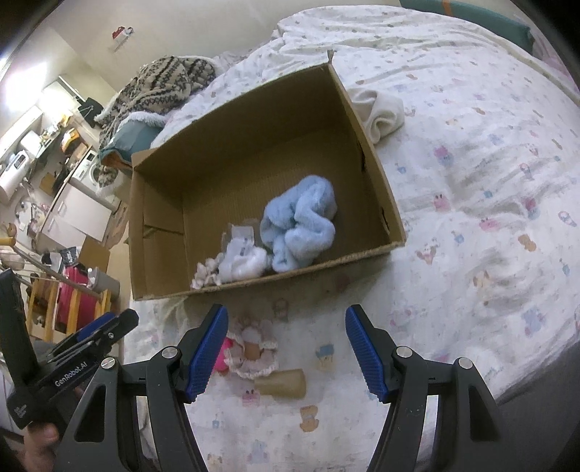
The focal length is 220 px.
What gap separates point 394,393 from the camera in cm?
6.0

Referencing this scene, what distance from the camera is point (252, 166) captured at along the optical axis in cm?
28.9

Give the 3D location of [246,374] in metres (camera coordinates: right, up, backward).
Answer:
(-0.040, -0.117, -0.188)

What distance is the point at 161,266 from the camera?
0.882 feet

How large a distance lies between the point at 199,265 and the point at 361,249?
0.193 meters

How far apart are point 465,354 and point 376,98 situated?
30.8 centimetres

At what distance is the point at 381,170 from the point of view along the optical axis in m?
0.136

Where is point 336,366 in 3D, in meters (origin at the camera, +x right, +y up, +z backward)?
(0.043, -0.103, -0.180)

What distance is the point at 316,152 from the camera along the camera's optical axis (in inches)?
10.19

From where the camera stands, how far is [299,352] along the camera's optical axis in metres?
0.202

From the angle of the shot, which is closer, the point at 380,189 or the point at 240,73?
the point at 380,189

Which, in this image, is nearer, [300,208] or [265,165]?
[300,208]

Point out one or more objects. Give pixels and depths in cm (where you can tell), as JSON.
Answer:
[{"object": "lace-trimmed dress", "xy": [252, 354]}, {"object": "patterned knit blanket", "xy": [160, 87], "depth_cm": 57.8}, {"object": "folded cream cloth", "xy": [381, 111], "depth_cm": 22.8}]

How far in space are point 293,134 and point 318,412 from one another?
12.33 inches

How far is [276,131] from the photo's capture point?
251mm

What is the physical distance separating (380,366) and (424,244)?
0.164m

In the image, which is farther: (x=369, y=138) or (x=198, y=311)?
(x=198, y=311)

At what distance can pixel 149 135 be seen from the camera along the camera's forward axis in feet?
1.799
